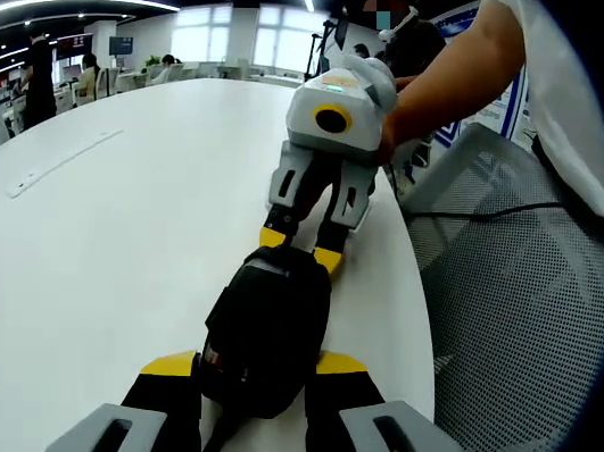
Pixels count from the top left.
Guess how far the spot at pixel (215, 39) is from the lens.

156.5 in

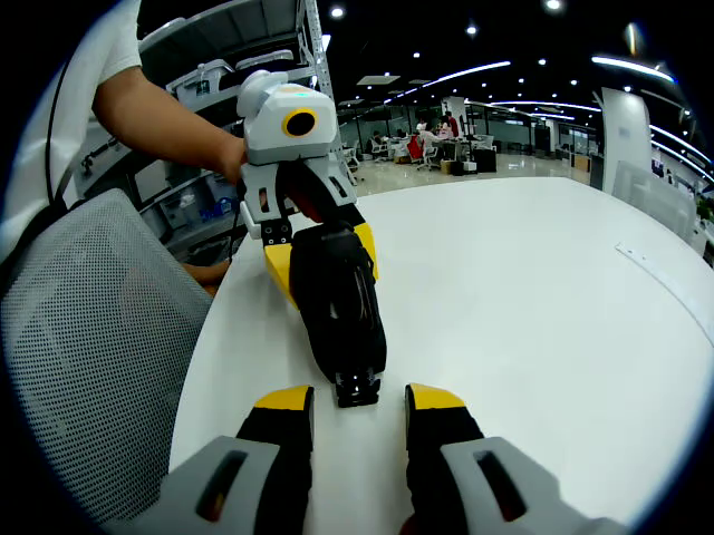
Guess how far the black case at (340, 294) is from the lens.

4.9 in

